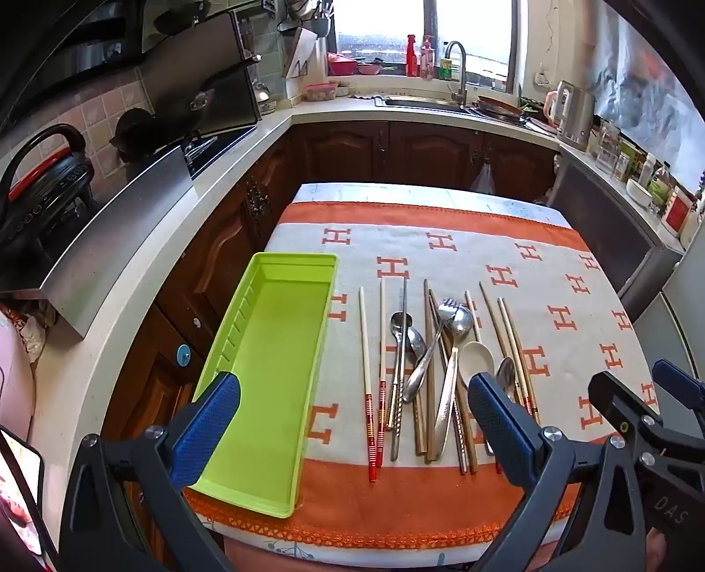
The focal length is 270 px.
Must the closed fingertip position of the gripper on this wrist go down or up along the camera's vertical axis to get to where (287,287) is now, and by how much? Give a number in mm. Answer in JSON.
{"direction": "up", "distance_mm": 51}

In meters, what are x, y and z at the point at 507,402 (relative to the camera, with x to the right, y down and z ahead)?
(0.058, 0.038, 0.082)

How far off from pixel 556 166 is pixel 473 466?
46.75 inches

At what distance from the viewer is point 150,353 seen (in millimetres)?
300

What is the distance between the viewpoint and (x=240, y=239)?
587mm

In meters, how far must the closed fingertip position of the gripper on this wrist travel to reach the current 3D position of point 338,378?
0.164

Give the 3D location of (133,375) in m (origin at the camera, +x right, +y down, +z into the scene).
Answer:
(-0.285, 0.102, 0.260)

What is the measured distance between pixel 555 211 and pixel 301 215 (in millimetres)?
636

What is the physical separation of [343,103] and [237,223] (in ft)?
2.447

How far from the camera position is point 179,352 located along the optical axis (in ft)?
1.206

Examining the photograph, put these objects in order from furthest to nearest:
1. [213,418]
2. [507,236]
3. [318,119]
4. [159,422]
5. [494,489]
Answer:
[318,119] > [507,236] > [159,422] > [494,489] > [213,418]

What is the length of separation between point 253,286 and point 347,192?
1.047 feet

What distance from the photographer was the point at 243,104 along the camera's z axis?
2.227ft

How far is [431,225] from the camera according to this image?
0.463 m

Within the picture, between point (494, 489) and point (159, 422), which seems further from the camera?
point (159, 422)

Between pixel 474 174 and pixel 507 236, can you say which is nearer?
pixel 507 236

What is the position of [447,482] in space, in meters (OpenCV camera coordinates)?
(0.093, 0.177, 0.205)

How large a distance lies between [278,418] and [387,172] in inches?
37.63

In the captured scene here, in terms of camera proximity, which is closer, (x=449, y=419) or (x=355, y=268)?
(x=449, y=419)

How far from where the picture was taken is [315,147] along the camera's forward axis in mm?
901

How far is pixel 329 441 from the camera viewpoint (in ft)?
0.789

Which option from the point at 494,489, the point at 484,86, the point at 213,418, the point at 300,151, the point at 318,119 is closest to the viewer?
the point at 213,418

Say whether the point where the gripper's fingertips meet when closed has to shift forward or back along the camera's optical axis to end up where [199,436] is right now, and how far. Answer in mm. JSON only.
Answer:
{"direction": "back", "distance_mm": 59}

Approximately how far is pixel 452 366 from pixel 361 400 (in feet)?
0.356

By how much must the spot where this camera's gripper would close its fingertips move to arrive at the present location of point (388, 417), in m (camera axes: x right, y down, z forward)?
(0.038, 0.085, 0.121)

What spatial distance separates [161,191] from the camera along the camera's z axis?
0.341 m

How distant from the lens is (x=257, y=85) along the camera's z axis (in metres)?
0.787
